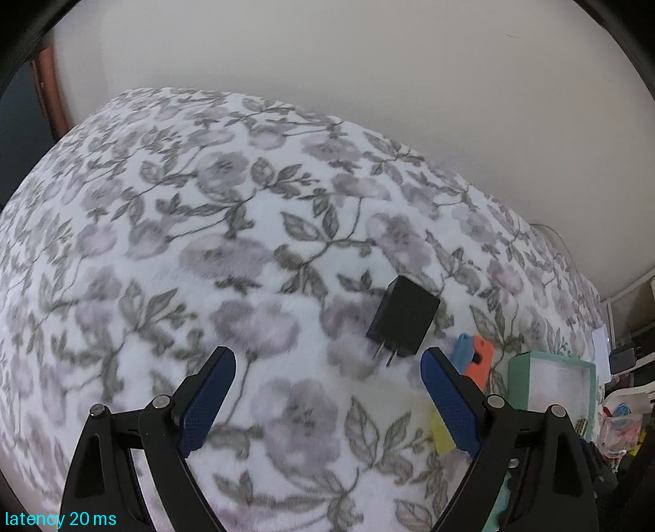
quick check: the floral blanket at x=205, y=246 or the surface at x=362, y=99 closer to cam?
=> floral blanket at x=205, y=246
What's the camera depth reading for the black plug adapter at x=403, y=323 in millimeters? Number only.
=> 178
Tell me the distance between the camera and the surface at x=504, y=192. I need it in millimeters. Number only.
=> 333
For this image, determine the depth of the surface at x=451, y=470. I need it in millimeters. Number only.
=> 153
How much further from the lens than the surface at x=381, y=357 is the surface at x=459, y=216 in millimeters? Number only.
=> 90
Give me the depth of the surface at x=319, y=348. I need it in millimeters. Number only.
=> 183
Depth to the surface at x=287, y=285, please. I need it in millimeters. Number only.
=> 198
